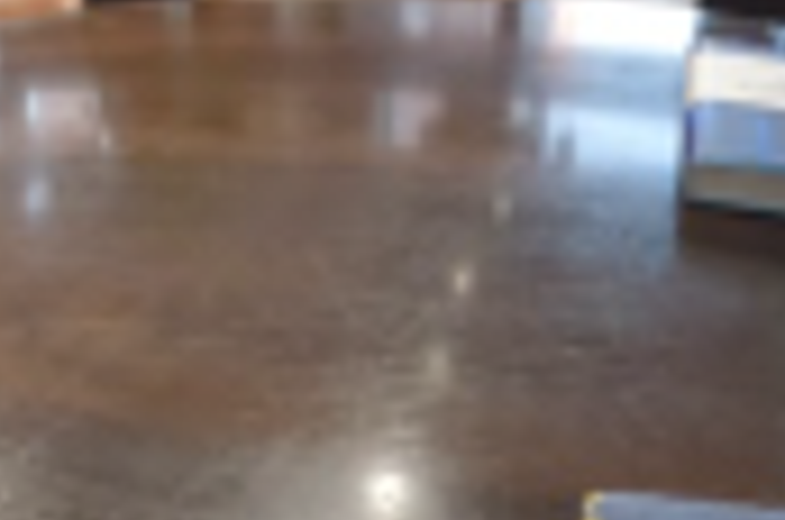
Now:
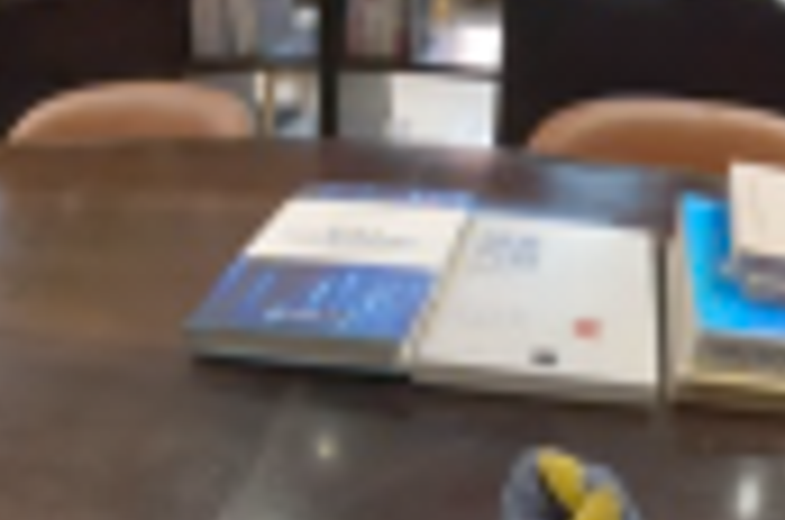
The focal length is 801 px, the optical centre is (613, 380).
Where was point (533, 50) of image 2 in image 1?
out of view
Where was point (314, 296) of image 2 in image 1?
out of view
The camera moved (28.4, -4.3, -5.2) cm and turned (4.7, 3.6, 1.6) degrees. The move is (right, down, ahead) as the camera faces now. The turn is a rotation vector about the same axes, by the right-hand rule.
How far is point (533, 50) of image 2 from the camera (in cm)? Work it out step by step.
Match in image 1: out of view, so can't triangulate
Depth by eye ≈ 144.3 cm
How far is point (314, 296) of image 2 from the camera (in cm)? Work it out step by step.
Match in image 1: out of view, so can't triangulate
Depth by eye ≈ 48.8 cm
